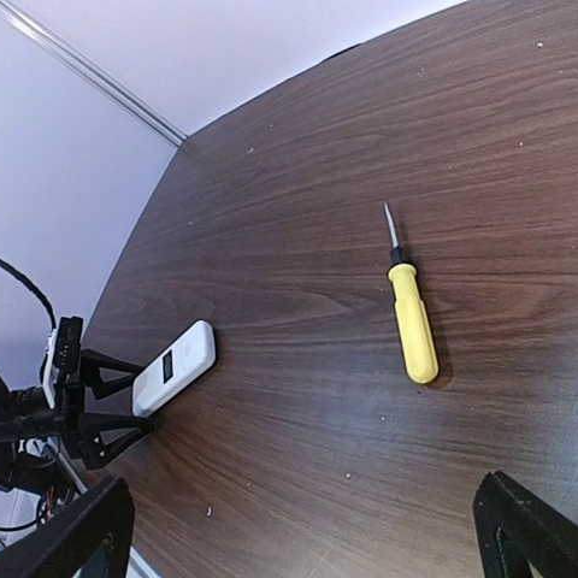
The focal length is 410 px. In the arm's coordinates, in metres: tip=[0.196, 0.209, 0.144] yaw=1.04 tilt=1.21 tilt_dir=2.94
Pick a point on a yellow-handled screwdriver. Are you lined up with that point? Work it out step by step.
Yellow-handled screwdriver: at (422, 367)
Going straight down, the gripper lands at: (479, 517)
Gap right in the picture ≈ -0.013 m
Gap up in the picture ≈ 0.089 m
Picture right, in the arm's axes = (cos(yaw), sin(yaw)) = (cos(1.04), sin(1.04)) = (0.506, 0.862)
Picture up, in the arm's axes = (-sin(yaw), cos(yaw)) = (-0.862, 0.506)
Move = gap right · picture right + gap up · picture up = -0.013 · (0.506, 0.862) + 0.089 · (-0.862, 0.506) = (-0.083, 0.034) m
Goal = tip + move = (0.196, 0.209) + (-0.083, 0.034) = (0.113, 0.243) m
Distance to move = √((-0.083)² + 0.034²) = 0.090 m
Lined up (within 0.02 m)? 0.090 ≥ 0.02, so no
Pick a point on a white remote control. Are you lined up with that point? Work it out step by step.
White remote control: at (189, 355)
Going straight down, the gripper lands at: (479, 517)
Gap right in the picture ≈ -0.236 m
Gap up in the picture ≈ 0.175 m
Picture right, in the arm's axes = (cos(yaw), sin(yaw)) = (cos(1.04), sin(1.04)) = (0.506, 0.862)
Picture up, in the arm's axes = (-sin(yaw), cos(yaw)) = (-0.862, 0.506)
Move = gap right · picture right + gap up · picture up = -0.236 · (0.506, 0.862) + 0.175 · (-0.862, 0.506) = (-0.270, -0.115) m
Goal = tip + move = (0.196, 0.209) + (-0.270, -0.115) = (-0.074, 0.094) m
Distance to move = √((-0.270)² + (-0.115)²) = 0.293 m
Lined up (within 0.02 m)? 0.293 ≥ 0.02, so no
